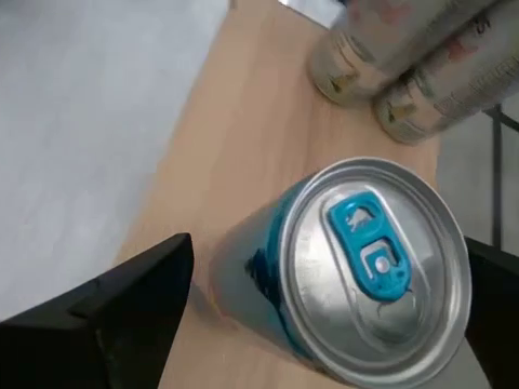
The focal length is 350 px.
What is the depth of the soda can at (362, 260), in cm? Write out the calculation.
Real span: about 5.1 cm
Edges: (297, 358), (418, 177)
Span in the image = sqrt((418 - 297)^2 + (358 - 177)^2) = 218 px
Depth = focal length * real span / span in the image = 350 * 5.1 / 218 = 8.2 cm
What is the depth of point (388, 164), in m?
0.086
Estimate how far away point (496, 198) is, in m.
1.775
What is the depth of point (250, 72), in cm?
24.0
